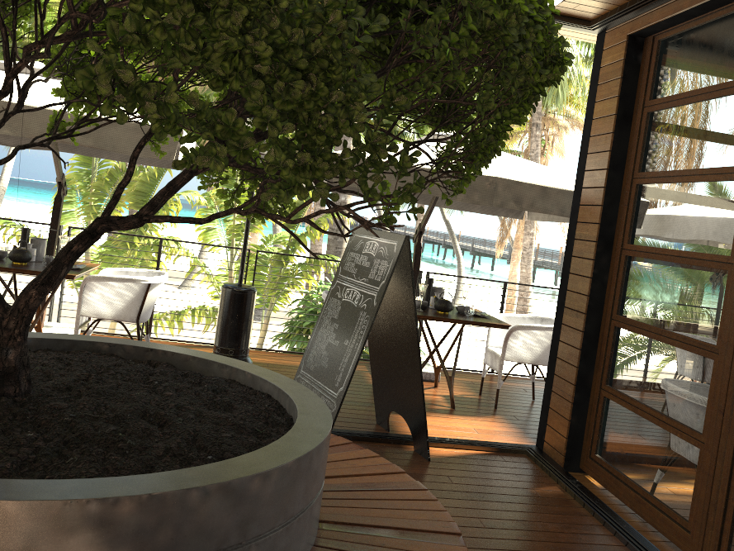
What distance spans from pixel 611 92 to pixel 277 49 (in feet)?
13.3

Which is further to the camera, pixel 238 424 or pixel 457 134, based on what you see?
pixel 238 424

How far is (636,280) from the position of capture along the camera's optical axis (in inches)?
174

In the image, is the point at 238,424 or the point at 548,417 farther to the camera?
the point at 548,417

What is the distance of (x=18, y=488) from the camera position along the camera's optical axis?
1471 mm

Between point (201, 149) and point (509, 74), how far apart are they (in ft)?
2.22

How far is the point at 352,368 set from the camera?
4360 mm

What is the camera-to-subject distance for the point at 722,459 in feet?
11.4

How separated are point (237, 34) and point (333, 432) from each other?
13.6ft

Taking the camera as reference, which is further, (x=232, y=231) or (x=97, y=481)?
(x=232, y=231)

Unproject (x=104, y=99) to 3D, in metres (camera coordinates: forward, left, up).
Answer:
(3.00, 1.08, 0.72)

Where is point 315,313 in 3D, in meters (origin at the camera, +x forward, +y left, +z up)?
(12.31, 0.86, -0.63)

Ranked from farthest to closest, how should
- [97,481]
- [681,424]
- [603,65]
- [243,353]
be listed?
[243,353] → [603,65] → [681,424] → [97,481]

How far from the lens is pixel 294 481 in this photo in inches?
73.4

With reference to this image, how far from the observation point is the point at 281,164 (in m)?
1.24

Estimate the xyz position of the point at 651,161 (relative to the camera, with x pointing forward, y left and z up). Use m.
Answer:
(4.39, -1.73, 0.69)

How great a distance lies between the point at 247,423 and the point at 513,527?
2114 mm

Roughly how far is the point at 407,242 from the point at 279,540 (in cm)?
273

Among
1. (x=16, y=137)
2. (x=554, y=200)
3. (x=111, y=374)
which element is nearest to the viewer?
(x=111, y=374)

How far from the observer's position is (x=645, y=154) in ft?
14.7

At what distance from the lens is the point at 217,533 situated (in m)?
1.65

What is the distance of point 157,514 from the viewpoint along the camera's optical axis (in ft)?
5.07

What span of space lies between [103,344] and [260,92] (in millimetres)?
2079
